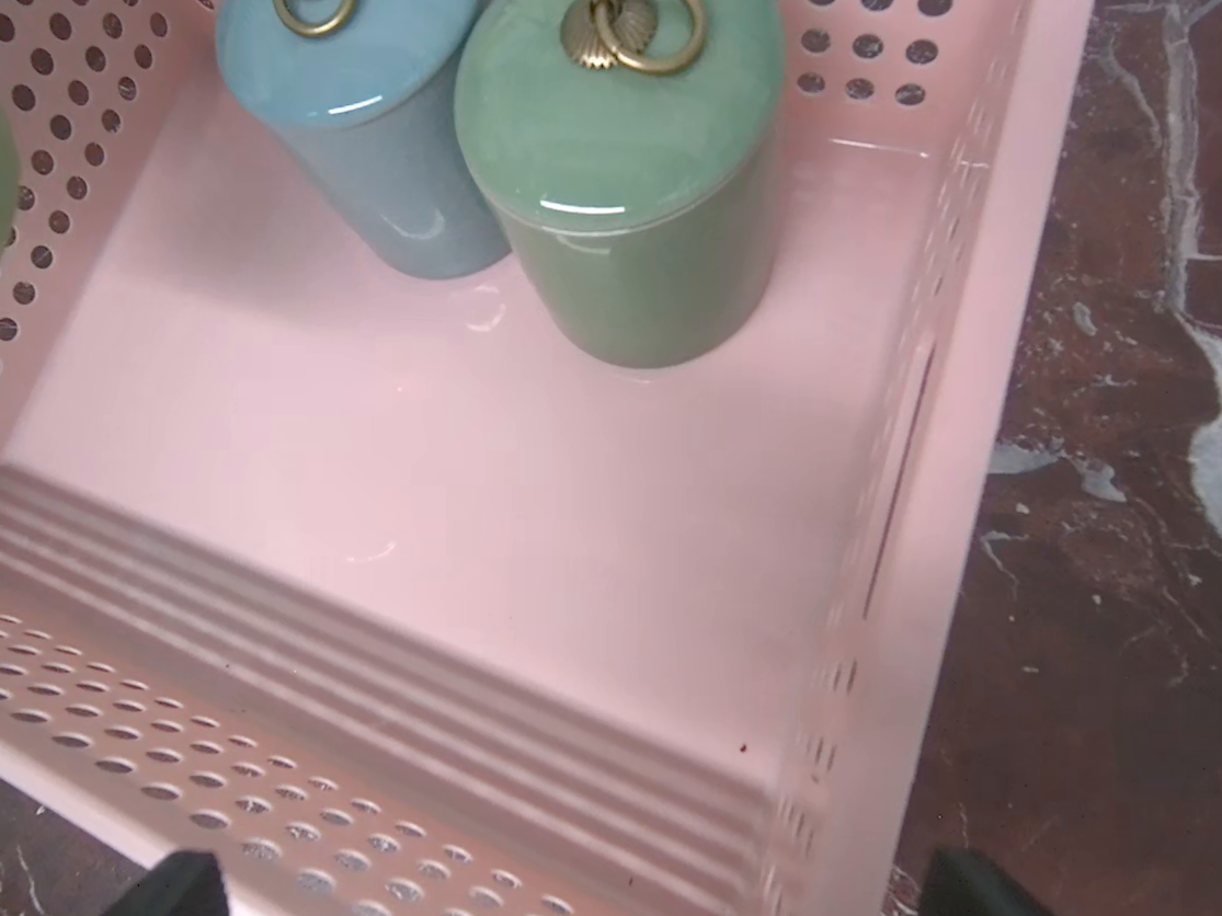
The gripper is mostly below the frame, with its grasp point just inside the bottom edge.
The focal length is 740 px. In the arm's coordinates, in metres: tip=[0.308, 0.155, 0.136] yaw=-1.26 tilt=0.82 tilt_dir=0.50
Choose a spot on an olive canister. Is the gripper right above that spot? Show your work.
Olive canister: pixel (619, 90)
Going straight down, the gripper lands at: (659, 809)
Error right in the image: about 0.005 m (measured parallel to the ground, though from here the point appears left of the landing spot)
Error up in the image: about 0.142 m
Image right, in the arm's axes = (cos(yaw), sin(yaw)) = (cos(-1.26), sin(-1.26)) = (0.306, -0.952)
Image up, in the arm's axes = (-sin(yaw), cos(yaw)) = (0.952, 0.306)
Move = error right * image right + error up * image up = 0.005 * (0.306, -0.952) + 0.142 * (0.952, 0.306) = (0.137, 0.039) m
New position = tip + move = (0.308, 0.155) + (0.137, 0.039) = (0.445, 0.194) m
Distance to move = sqrt(0.137^2 + 0.039^2) = 0.142 m
Lined up (within 0.02 m)? 0.142 >= 0.02, so no
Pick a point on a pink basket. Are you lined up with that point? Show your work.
Pink basket: pixel (472, 625)
Going straight down, the gripper lands at: (659, 809)
Error right in the image: about -0.058 m
Error up in the image: about 0.049 m
Image right, in the arm's axes = (cos(yaw), sin(yaw)) = (cos(-1.26), sin(-1.26)) = (0.306, -0.952)
Image up, in the arm's axes = (-sin(yaw), cos(yaw)) = (0.952, 0.306)
Move = error right * image right + error up * image up = -0.058 * (0.306, -0.952) + 0.049 * (0.952, 0.306) = (0.029, 0.070) m
New position = tip + move = (0.308, 0.155) + (0.029, 0.070) = (0.337, 0.225) m
Distance to move = sqrt(0.029^2 + 0.070^2) = 0.076 m
Lined up (within 0.02 m)? 0.076 >= 0.02, so no
